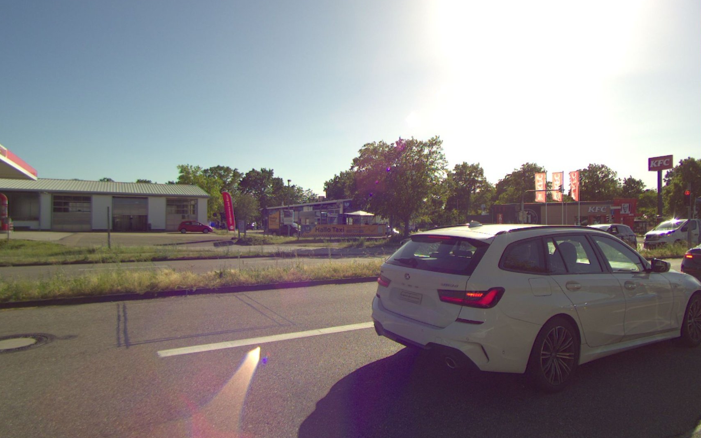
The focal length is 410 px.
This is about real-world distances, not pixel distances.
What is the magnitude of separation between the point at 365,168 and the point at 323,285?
72.4 ft

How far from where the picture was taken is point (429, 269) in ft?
11.8

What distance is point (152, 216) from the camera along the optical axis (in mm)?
51874

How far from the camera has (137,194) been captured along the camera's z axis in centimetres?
5135

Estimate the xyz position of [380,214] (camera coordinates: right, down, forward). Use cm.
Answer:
(237, -38, 3154)

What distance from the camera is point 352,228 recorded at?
119 feet

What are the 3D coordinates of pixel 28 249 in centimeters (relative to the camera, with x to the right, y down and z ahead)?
(-1608, 143, 2028)

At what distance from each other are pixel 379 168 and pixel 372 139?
8.27ft

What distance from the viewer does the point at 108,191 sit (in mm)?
49233

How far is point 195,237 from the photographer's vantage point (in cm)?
3115

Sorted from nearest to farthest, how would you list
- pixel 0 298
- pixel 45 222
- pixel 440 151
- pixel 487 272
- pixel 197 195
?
pixel 487 272, pixel 0 298, pixel 440 151, pixel 45 222, pixel 197 195

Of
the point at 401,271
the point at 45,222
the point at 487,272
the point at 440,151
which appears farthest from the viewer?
the point at 45,222

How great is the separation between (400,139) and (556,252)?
1122 inches

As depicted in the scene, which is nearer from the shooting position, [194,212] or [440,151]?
[440,151]

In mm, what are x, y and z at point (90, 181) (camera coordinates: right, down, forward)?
(-34000, -4697, 53206)

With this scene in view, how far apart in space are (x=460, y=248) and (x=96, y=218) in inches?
2167

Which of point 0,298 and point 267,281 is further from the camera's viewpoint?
point 267,281

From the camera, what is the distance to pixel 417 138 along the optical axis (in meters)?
33.3

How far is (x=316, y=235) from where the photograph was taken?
3467 cm

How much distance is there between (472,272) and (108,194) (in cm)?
5529

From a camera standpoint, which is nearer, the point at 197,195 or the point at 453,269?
the point at 453,269

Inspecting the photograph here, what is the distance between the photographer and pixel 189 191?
53.8 metres

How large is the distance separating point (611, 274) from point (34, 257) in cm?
2046
